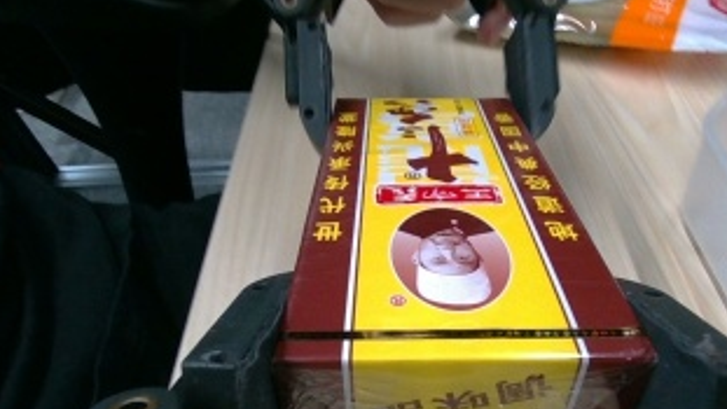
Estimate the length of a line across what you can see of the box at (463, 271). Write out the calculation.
Physical size ≈ 5.2 cm
Edges: (296, 274), (607, 269)
Apparent size = √((607 - 296)² + (274 - 269)²) = 311 px
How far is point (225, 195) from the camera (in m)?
0.269
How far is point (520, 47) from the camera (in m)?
0.162
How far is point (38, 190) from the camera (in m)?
0.314
